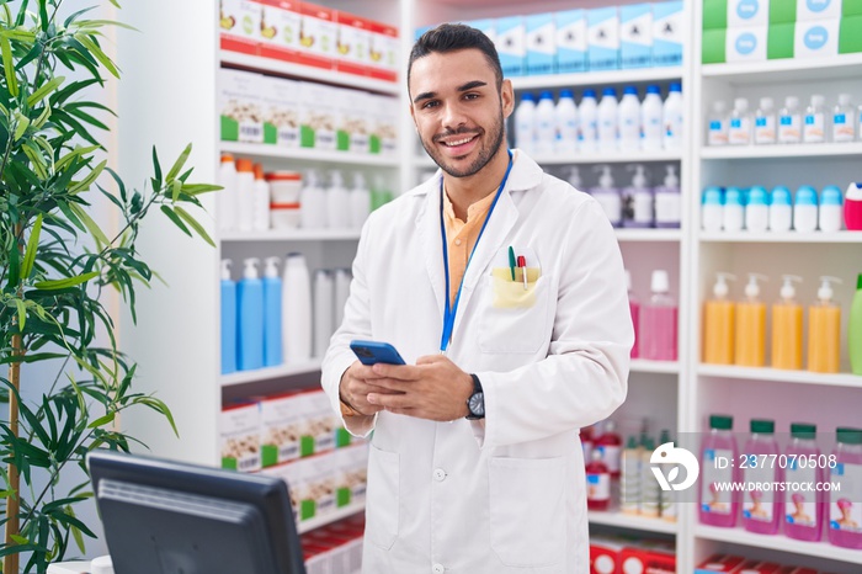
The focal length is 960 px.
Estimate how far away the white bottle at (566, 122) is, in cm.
352.0
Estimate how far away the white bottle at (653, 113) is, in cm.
337.7
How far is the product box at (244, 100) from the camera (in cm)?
311.9
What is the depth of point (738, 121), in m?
3.229
